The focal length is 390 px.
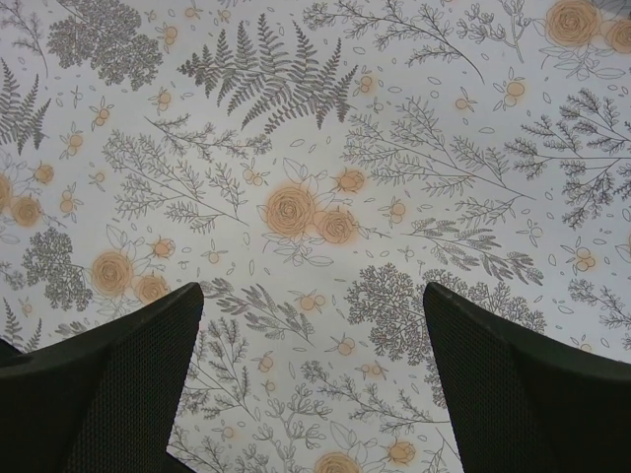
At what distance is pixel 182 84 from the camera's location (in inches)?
13.43

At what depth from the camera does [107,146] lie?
35.0 centimetres

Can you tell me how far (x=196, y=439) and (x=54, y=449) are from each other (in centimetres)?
29.9

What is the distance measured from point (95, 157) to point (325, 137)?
0.212 metres

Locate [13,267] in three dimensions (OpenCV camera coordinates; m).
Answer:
(-0.284, 0.025, 0.359)

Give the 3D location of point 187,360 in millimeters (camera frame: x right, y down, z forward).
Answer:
(-44, 41, 132)

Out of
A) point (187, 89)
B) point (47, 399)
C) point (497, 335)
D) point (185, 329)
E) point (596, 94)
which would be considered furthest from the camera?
point (187, 89)

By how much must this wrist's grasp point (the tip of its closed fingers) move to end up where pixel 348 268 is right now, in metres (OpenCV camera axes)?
(0.028, 0.003, 0.167)

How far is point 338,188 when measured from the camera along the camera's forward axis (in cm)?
31.9

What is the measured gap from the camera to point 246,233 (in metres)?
0.329

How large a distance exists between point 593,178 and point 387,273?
0.561 ft

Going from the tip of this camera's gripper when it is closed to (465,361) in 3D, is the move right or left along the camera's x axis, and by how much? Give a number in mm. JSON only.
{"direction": "right", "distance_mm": 43}

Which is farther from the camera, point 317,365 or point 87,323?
point 87,323

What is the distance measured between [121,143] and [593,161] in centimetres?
39.2

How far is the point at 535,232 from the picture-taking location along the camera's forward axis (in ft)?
0.973

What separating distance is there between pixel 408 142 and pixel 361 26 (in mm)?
107

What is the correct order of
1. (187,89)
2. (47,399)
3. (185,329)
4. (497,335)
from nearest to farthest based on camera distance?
(47,399), (497,335), (185,329), (187,89)

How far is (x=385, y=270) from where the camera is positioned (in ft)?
1.022

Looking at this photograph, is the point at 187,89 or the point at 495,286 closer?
the point at 495,286

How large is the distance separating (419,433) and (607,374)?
0.900ft

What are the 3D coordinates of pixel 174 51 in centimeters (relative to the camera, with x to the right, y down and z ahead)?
(-12.7, -16.9, 34.3)

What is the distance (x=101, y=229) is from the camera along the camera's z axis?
1.142 feet

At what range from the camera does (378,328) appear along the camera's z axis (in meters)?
0.311

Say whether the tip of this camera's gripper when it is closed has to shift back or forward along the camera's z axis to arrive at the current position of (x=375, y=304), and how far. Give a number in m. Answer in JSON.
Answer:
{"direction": "forward", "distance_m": 0.163}

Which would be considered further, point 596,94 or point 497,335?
point 596,94

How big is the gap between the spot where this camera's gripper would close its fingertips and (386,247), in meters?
0.174

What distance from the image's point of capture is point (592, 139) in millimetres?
293
